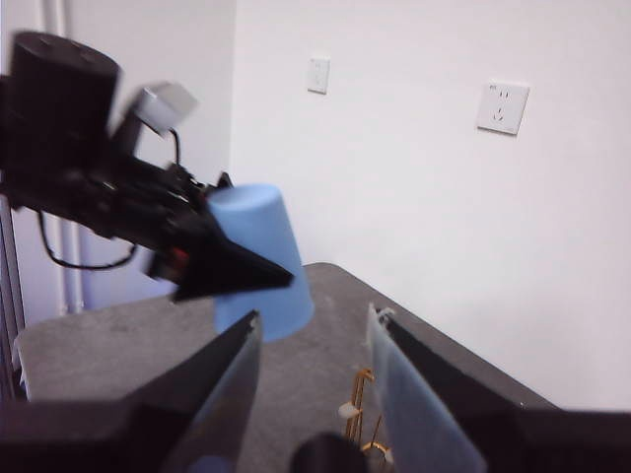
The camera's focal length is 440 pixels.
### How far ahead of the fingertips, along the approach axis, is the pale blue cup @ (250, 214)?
0.211 metres

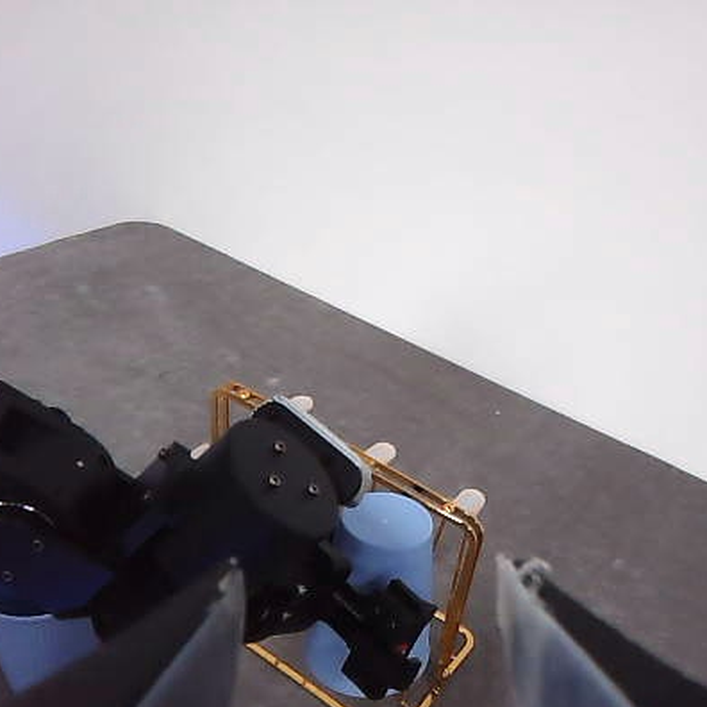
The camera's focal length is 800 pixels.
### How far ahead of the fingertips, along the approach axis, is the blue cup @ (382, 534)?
0.248 metres

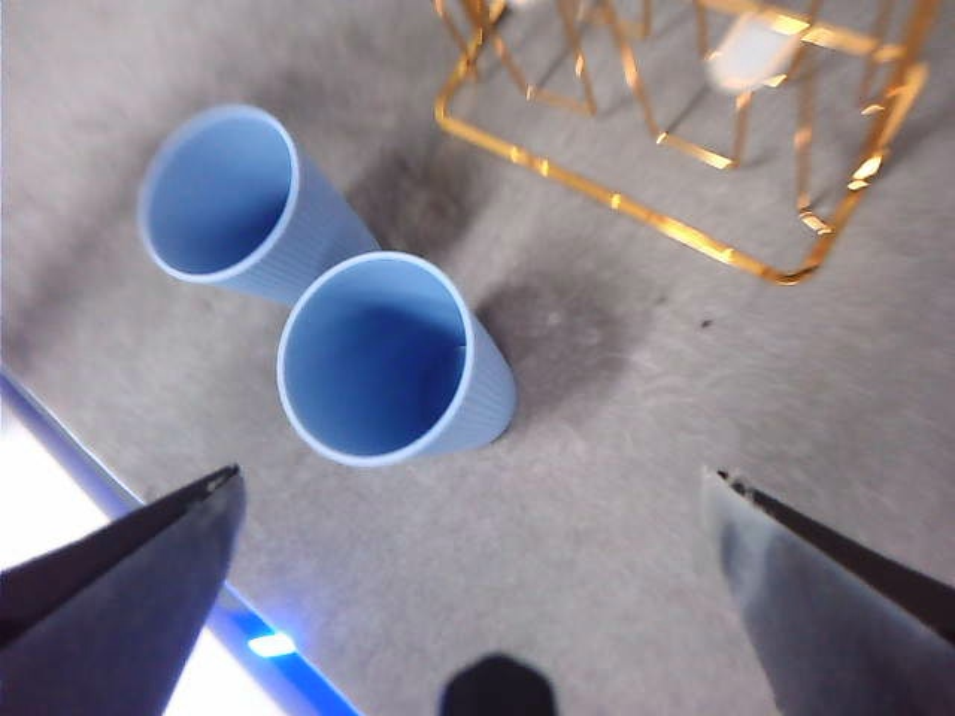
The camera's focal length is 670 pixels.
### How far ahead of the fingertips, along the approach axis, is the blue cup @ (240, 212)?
0.256 metres

